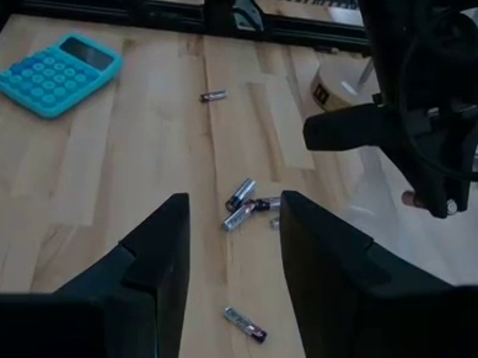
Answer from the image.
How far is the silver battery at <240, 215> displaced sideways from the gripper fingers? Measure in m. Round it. Around 0.05 m right.
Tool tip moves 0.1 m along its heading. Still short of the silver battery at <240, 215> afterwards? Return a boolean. True
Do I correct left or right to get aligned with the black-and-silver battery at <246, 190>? Hmm, right.
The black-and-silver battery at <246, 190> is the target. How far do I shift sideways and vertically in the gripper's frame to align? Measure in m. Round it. Shift 0.06 m right and 0.17 m down.
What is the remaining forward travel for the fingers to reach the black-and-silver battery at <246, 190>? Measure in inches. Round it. The black-and-silver battery at <246, 190>: 13 in.
